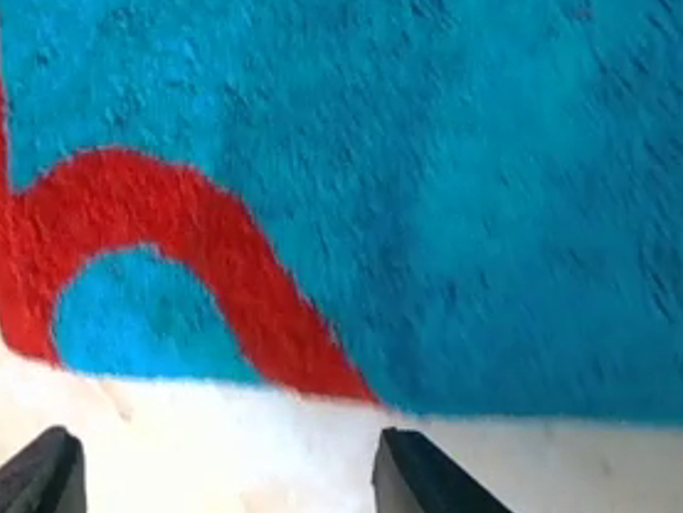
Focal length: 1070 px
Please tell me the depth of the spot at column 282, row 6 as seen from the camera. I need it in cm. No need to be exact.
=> 15 centimetres
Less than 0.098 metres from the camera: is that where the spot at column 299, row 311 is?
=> no
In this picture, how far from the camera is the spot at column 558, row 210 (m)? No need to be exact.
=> 0.13 metres
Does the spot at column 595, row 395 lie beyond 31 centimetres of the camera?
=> no
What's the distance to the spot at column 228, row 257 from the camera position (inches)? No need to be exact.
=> 6 inches
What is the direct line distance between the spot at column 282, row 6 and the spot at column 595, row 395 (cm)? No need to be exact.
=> 7 centimetres
